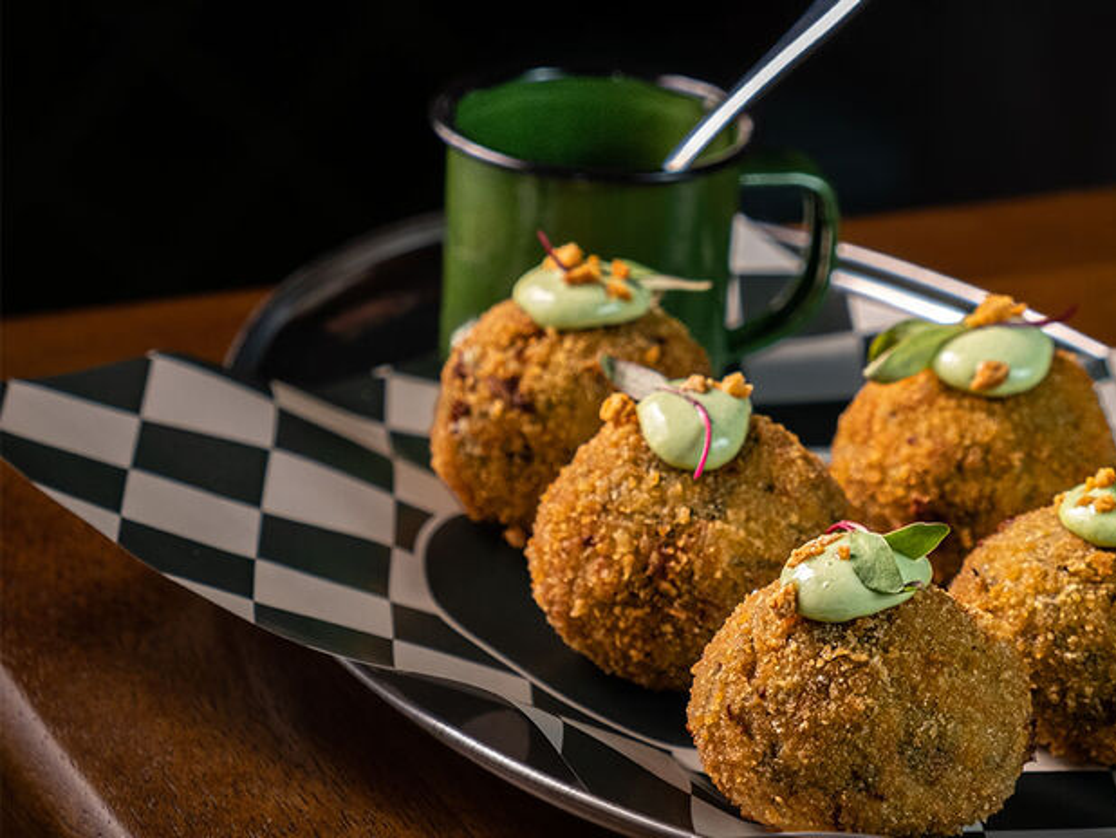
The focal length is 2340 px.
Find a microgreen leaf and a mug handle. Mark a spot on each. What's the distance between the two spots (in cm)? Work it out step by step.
Microgreen leaf: pixel (911, 353), depth ≈ 42.1 cm
Mug handle: pixel (811, 253), depth ≈ 48.0 cm
Difference in the image plane ≈ 2.7 cm
Depth difference = 48.0 - 42.1 = 5.9 cm
Total distance = √(difference in the image plane² + depth difference²) = √(2.7² + 5.9²) = 6.5 cm
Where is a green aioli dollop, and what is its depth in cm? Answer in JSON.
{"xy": [846, 586], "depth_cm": 35.2}
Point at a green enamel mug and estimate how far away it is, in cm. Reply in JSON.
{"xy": [611, 194], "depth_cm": 44.7}
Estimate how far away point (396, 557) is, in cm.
42.7
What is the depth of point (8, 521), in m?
0.432
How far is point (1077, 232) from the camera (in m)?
0.606
